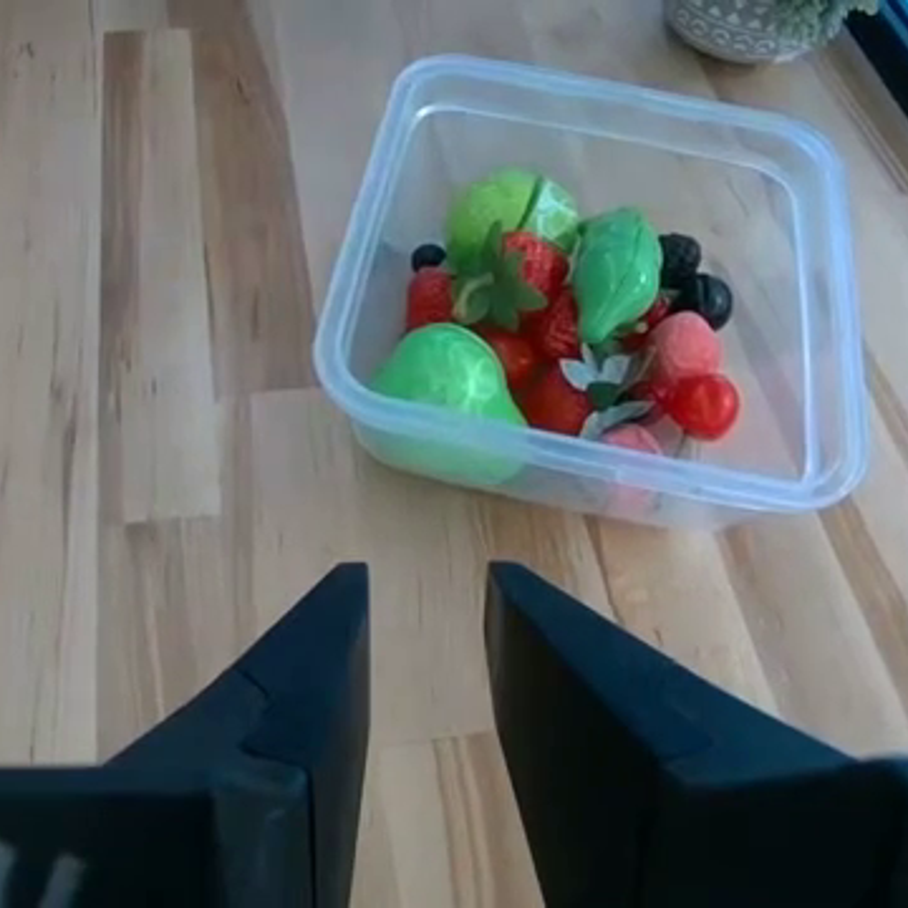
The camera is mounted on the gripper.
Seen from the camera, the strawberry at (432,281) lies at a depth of 32 cm.
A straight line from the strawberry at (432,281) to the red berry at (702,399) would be 11 cm long.
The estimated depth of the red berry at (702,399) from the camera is 30 cm.
